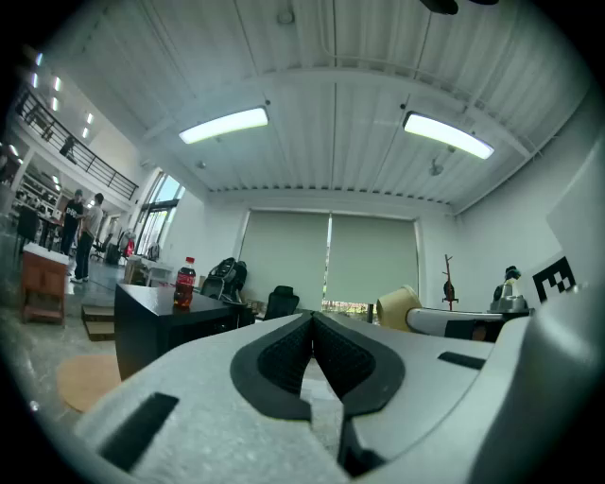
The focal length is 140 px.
> Verify: the point at column 362, row 270 has smaller depth from the camera than the point at column 310, row 220. Reply YES or NO.
YES
> Verify: the point at column 215, row 185 has smaller depth from the camera than the point at column 400, row 146. Reply YES or NO.
NO
> Verify: the point at column 302, row 142 has smaller depth from the camera than the point at column 223, row 181. Reply YES or NO.
YES
> Tell me how far into the scene the point at column 198, row 225 sits, measured from the camera. (in centimetres)
282 centimetres
